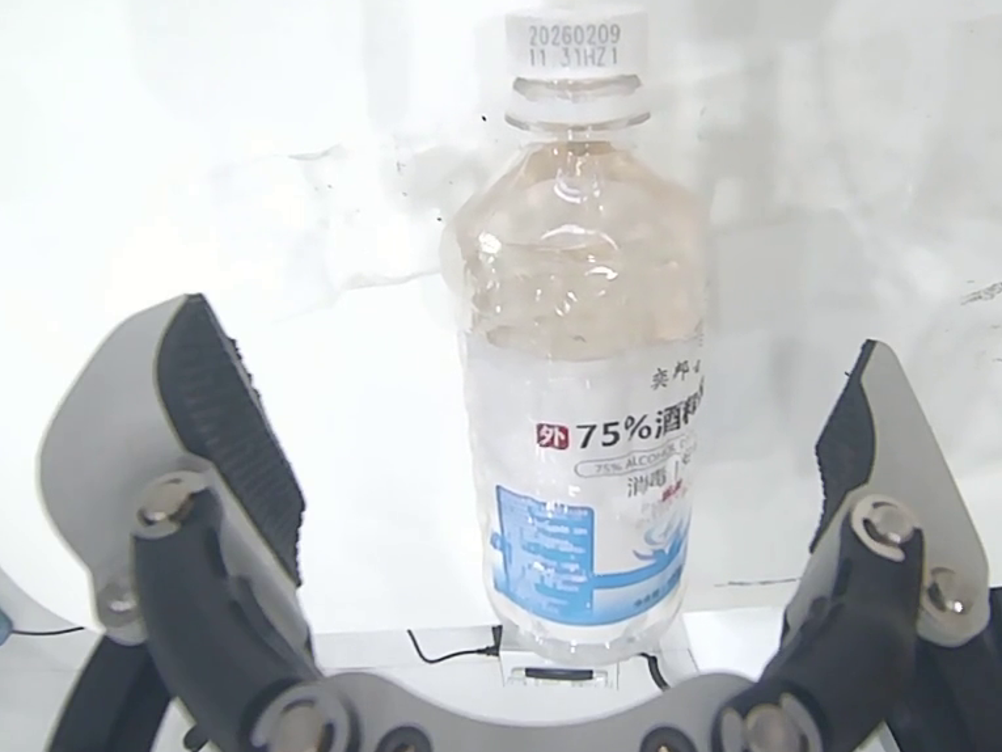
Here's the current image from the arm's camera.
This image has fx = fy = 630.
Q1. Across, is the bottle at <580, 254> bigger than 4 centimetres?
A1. yes

